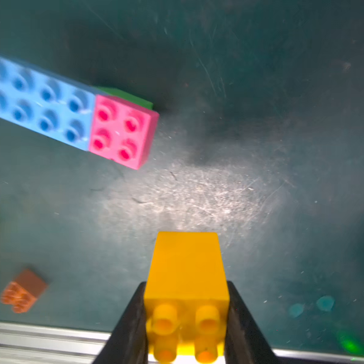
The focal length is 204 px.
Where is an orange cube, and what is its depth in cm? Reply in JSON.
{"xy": [23, 290], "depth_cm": 23.1}
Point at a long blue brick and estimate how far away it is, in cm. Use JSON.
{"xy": [35, 101], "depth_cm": 11.5}
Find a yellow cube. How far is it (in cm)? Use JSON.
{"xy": [186, 267], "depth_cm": 8.9}
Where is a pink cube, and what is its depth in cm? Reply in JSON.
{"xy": [122, 132], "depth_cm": 11.6}
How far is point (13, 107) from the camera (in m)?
0.12
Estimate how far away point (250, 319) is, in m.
0.07
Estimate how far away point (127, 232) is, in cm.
20.8
